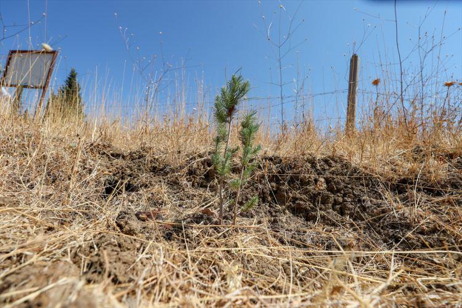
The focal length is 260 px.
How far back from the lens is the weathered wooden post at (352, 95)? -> 10.7ft
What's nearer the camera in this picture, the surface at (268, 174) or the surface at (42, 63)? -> the surface at (268, 174)
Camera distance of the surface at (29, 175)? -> 6.3ft
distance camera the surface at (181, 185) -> 6.7ft
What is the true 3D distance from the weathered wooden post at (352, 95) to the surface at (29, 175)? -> 11.1ft
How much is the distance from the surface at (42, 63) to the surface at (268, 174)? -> 9.2ft
